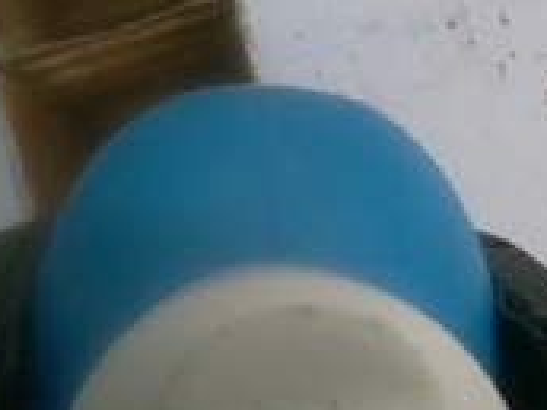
Relative to the camera, the spot at pixel [281, 33] sits at a depth of forty-four centimetres.
Relative to the camera, the spot at pixel [539, 14] sits at a depth of forty-five centimetres.
Relative to the camera, the spot at pixel [205, 30] sits at a depth of thirty-two centimetres.
